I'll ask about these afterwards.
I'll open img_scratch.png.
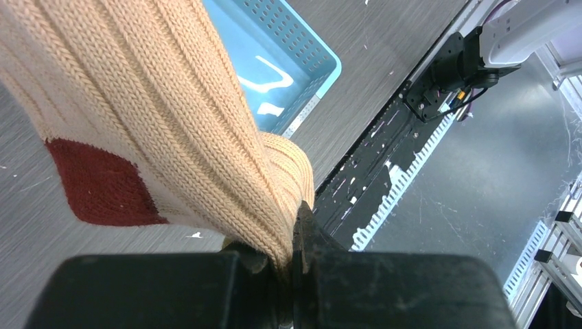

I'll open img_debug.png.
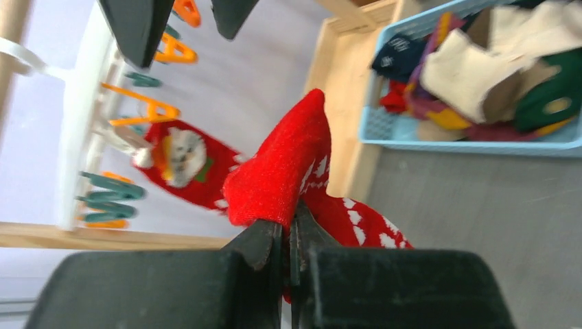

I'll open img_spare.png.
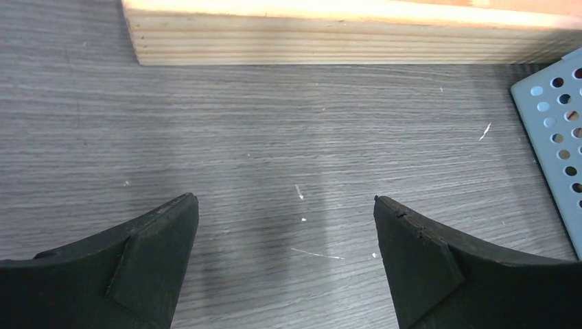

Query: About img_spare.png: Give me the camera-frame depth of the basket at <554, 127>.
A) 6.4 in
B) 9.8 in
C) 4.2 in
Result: B
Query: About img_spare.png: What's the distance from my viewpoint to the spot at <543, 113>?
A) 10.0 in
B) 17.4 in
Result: A
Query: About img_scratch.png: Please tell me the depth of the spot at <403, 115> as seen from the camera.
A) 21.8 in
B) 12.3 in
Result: A
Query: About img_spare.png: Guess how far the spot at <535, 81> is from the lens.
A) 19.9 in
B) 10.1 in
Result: B
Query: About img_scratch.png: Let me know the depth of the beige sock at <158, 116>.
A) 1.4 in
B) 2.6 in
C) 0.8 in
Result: B
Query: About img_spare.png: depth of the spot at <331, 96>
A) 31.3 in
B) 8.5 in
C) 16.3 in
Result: B
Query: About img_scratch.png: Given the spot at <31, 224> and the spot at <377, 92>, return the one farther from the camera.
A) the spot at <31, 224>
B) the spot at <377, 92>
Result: B
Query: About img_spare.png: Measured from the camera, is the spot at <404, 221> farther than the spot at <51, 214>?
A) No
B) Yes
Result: A
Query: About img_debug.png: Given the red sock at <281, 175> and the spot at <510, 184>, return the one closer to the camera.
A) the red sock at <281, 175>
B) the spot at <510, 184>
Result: A
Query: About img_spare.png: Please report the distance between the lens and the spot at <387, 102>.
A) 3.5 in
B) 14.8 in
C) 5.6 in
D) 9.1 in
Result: D
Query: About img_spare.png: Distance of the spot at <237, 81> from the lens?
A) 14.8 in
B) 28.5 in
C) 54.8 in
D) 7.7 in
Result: D
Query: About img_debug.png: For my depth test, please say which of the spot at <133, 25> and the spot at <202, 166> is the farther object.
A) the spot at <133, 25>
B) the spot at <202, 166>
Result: B
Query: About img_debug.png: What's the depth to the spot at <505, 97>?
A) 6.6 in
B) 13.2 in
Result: B
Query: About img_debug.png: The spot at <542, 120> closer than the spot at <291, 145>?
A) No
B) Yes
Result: A
